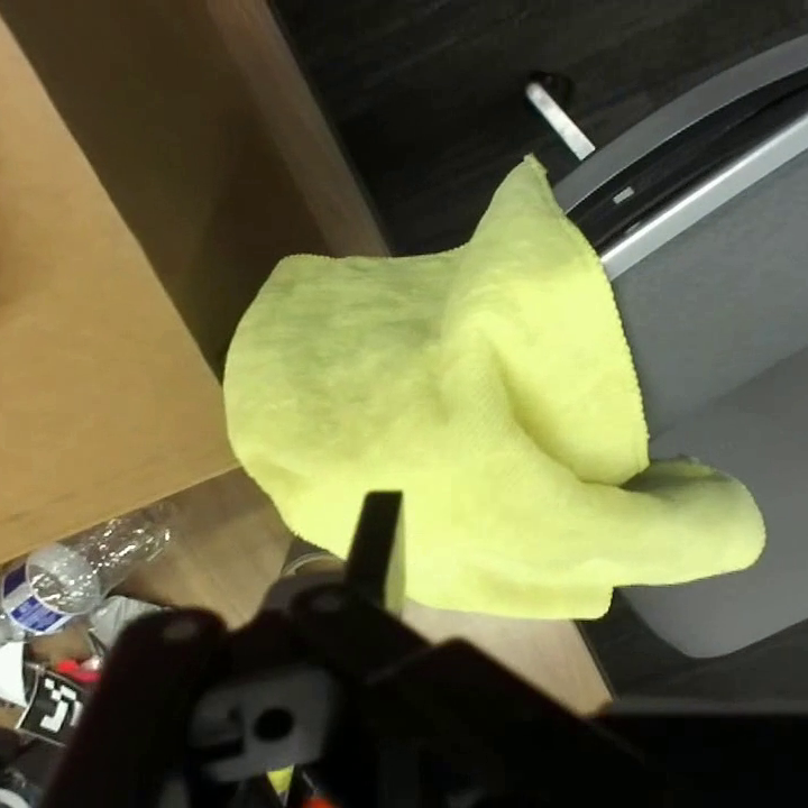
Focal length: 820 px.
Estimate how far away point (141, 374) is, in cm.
34.6
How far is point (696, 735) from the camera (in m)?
0.092
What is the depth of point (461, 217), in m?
1.294
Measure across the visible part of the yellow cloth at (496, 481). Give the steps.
True span ≈ 18.1 cm
Opposite edges: (355, 258), (583, 617)
Span in the image = √((583 − 355)² + (617 − 258)²) = 425 px
